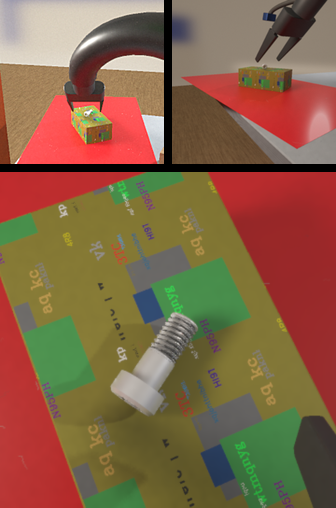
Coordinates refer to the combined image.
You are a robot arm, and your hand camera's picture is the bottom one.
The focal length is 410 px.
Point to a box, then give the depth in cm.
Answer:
(109, 312), 16.3 cm

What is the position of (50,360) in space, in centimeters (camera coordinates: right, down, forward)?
(-4.6, 0.8, 15.6)

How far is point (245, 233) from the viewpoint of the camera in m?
0.249

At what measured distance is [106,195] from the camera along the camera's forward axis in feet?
0.571

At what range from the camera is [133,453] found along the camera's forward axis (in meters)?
0.151

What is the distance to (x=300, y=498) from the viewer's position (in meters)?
0.152

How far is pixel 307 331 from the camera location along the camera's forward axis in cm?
23.8

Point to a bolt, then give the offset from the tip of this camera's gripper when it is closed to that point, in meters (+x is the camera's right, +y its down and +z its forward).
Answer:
(155, 365), offset (0.004, -0.018, 0.022)

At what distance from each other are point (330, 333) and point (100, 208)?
0.486ft

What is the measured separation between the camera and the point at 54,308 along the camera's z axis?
16.1cm

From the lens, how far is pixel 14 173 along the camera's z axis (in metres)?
0.246

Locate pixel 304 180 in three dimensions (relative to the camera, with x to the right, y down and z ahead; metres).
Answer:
(0.085, -0.100, 0.261)

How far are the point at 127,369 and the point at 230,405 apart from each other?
4.2cm

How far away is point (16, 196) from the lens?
0.797 feet

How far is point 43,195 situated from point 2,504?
17.7 cm
